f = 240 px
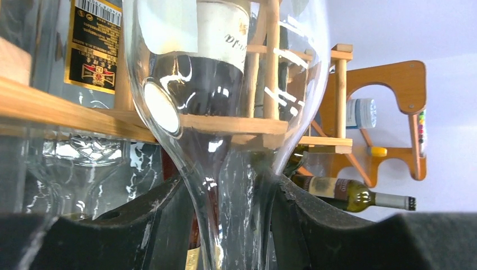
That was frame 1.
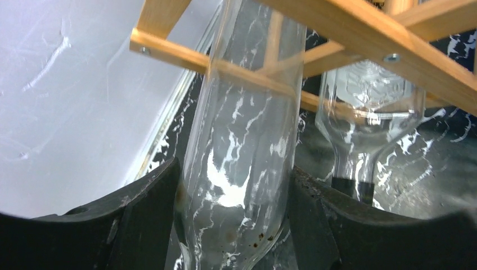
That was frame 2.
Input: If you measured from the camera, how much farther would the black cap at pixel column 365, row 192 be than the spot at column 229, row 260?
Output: 5.7 centimetres.
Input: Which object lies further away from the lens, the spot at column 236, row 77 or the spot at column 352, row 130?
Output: The spot at column 352, row 130.
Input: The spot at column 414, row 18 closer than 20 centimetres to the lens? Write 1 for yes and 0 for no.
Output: 1
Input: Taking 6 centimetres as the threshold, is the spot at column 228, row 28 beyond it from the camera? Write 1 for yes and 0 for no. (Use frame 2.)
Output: 1
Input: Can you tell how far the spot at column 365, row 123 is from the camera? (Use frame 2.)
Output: 16.2 centimetres.
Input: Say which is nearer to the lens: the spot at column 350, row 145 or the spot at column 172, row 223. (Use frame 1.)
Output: The spot at column 172, row 223.
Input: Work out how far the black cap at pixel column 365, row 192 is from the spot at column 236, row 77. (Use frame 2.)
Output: 12.1 centimetres.
